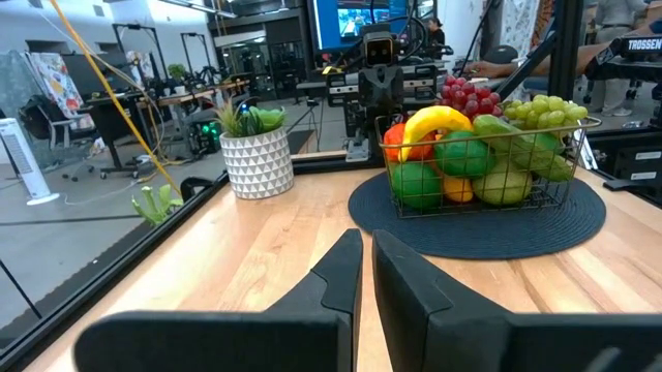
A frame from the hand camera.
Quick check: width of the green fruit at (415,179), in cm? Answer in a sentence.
To grasp the green fruit at (415,179), the gripper must open about 7.0 cm.
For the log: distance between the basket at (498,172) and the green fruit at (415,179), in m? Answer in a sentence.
In the real scene, the basket at (498,172) and the green fruit at (415,179) are separated by 0.112 m, point to point.
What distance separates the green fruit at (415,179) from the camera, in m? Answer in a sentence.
From where the picture was taken, the green fruit at (415,179) is about 0.471 m away.
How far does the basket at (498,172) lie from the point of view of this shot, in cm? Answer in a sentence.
The basket at (498,172) sits 45.9 cm from the camera.
